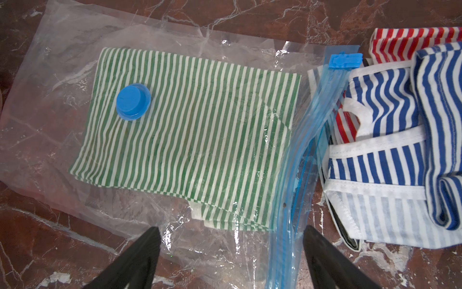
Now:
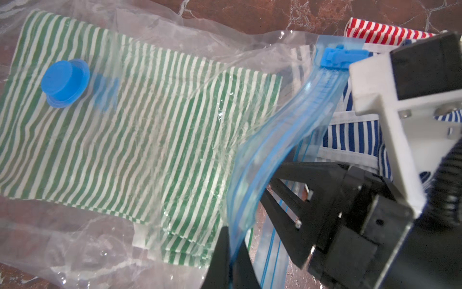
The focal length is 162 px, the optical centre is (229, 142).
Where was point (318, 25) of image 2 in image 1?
[341, 38]
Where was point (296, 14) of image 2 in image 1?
[313, 33]
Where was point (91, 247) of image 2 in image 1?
hidden
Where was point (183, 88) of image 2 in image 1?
[202, 120]
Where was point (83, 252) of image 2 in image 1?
hidden
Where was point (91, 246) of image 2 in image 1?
hidden
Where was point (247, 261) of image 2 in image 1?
on the gripper
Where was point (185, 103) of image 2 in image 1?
[203, 134]
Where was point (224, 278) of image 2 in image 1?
on the gripper
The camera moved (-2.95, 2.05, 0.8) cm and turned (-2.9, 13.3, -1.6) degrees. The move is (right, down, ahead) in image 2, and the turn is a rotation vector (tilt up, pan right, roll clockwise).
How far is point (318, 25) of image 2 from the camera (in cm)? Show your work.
Match in image 1: (341, 38)
Lens distortion: small, but non-square pixels can throw off triangulation
Depth by eye ≈ 24.6 cm
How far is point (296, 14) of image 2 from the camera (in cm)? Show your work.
Match in image 1: (313, 33)
Lens distortion: small, but non-square pixels can throw off triangulation
Depth by eye ≈ 24.2 cm
